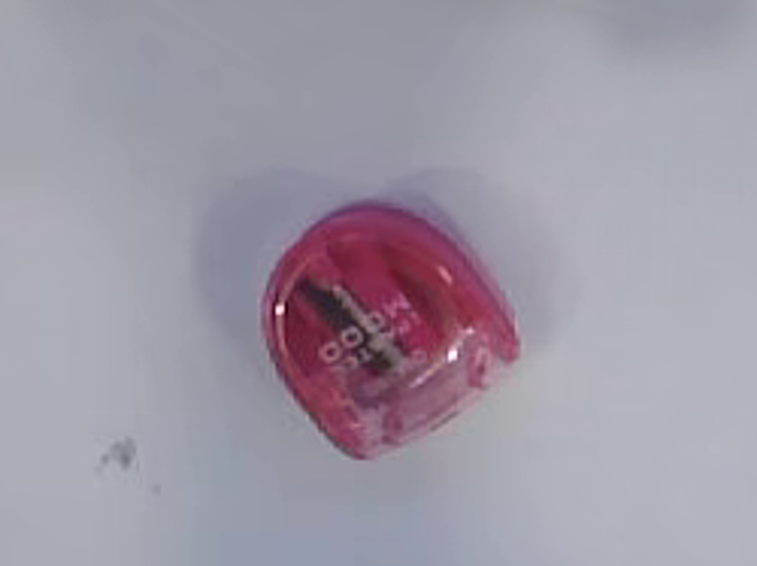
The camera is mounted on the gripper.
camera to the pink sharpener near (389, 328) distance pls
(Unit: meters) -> Its depth is about 0.249 meters.
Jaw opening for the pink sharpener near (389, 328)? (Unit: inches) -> Somewhere near 1.5 inches.
